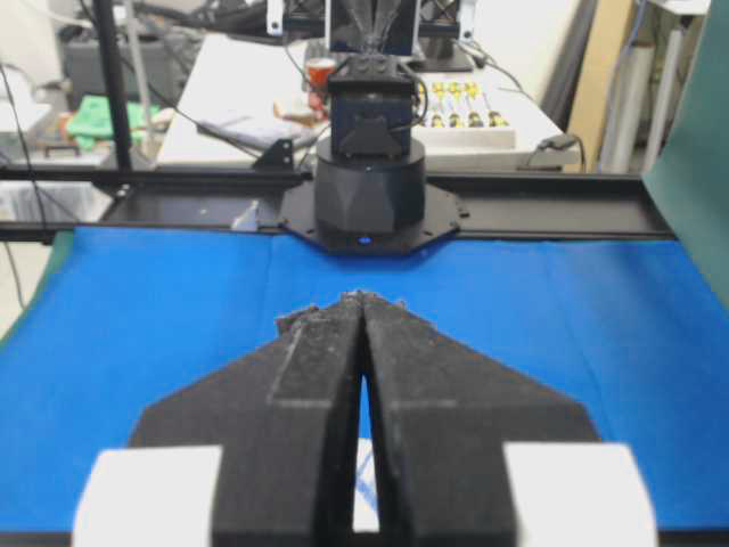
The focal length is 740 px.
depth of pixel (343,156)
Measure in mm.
Approximately 742 millimeters.
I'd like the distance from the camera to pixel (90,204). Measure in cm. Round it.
Approximately 89 centimeters.
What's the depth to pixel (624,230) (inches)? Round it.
Approximately 33 inches.
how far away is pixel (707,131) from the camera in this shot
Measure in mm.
Approximately 750 millimeters.
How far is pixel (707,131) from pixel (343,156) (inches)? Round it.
Approximately 15 inches.
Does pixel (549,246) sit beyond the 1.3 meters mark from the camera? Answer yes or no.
No.
